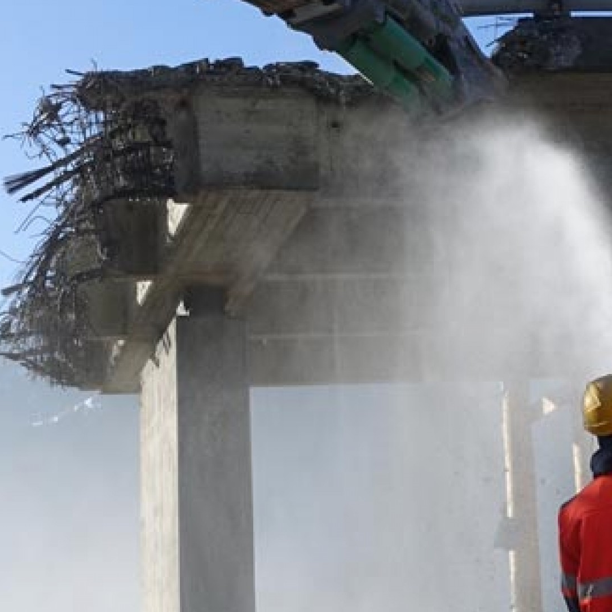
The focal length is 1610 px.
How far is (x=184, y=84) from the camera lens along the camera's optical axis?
10956mm

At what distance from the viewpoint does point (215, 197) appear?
10875 mm

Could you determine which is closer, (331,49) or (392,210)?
(331,49)

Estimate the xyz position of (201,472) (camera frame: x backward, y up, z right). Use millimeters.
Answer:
(-12385, -1276, -805)

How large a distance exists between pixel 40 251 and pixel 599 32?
4.58 meters

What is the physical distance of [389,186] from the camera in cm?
1183

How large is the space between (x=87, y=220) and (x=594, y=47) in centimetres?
395

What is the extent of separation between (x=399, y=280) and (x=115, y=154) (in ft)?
13.9

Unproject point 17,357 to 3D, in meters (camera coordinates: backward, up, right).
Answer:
(-13.97, -0.45, -2.50)

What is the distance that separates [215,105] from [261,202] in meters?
0.73

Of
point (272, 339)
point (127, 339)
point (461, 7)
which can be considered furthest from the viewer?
point (272, 339)

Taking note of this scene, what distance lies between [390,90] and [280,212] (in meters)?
1.58

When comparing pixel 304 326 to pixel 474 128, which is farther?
pixel 304 326

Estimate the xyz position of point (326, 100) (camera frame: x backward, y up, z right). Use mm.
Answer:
(-11421, 1460, 148)

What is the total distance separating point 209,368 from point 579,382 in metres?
4.09

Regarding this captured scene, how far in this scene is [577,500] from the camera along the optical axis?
5650 mm

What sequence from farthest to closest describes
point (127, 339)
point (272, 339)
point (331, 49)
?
1. point (272, 339)
2. point (127, 339)
3. point (331, 49)

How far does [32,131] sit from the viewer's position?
11.6 metres

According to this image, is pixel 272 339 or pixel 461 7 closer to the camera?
pixel 461 7

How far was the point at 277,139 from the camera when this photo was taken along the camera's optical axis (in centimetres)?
1109

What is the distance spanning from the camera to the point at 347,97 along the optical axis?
11.5 m

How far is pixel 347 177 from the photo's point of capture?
459 inches

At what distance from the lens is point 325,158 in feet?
38.0
